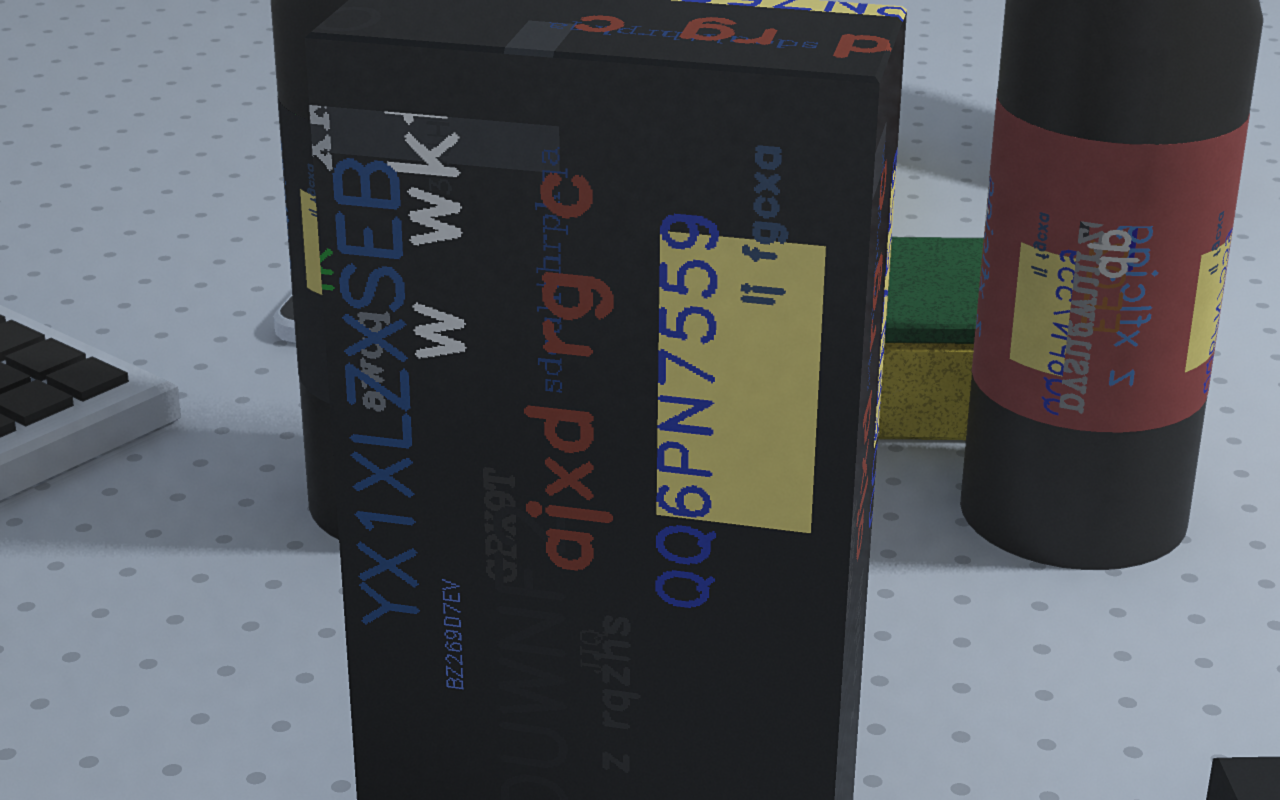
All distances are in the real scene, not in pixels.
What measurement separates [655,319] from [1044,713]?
19.0 cm

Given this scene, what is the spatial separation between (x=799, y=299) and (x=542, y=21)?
0.198 feet

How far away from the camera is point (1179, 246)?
497mm

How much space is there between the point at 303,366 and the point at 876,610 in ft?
0.513

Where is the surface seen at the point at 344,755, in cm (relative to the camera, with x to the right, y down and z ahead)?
(-6.5, 7.9, 46.6)

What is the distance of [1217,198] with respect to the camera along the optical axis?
1.632ft

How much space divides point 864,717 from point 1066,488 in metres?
0.088

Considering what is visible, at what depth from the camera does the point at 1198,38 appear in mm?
474

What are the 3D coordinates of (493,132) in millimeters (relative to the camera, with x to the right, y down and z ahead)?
(-23, -42, 329)

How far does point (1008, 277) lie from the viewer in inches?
20.30

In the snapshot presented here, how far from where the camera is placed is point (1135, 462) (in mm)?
523

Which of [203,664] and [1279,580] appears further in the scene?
[1279,580]

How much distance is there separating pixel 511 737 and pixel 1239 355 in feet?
1.129

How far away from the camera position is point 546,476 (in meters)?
0.356

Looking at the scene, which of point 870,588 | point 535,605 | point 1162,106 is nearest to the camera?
point 535,605

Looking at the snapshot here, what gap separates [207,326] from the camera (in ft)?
2.164

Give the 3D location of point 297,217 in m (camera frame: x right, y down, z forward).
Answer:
(-0.083, -0.044, 0.511)

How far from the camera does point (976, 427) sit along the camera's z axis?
1.784 feet

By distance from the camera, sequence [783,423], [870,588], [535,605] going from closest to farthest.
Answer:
[783,423], [535,605], [870,588]

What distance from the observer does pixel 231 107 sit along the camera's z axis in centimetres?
83.8

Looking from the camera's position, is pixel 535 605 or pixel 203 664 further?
pixel 203 664

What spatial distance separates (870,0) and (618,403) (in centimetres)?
66.2

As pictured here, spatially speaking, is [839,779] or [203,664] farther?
[203,664]
